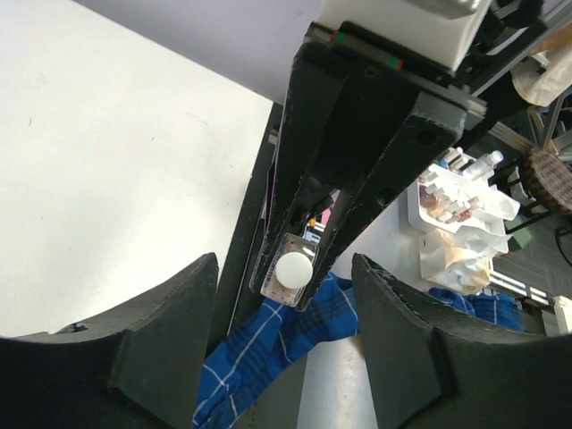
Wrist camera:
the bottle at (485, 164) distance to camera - 84.6 cm
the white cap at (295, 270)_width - 1.9 cm
